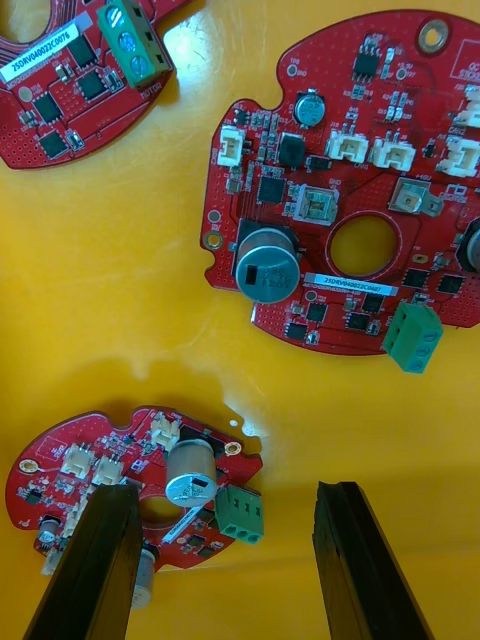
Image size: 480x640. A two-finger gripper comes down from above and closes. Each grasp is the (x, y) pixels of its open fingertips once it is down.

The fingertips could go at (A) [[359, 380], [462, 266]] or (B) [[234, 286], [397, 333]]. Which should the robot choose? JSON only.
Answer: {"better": "A", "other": "finger_hits_object"}

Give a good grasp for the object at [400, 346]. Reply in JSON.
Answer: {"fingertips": [[358, 321], [456, 341]]}

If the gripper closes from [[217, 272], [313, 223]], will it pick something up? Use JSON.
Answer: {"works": true}

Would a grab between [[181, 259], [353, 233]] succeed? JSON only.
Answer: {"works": true}

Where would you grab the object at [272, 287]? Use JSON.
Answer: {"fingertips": [[199, 260], [335, 253]]}

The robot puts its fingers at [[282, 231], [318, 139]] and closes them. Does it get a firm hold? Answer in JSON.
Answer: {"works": false, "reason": "finger_hits_object"}

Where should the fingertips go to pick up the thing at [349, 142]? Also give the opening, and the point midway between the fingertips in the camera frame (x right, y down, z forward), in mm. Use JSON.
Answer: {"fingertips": [[350, 206], [387, 84]], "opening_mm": 28, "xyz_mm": [34, -39, 96]}

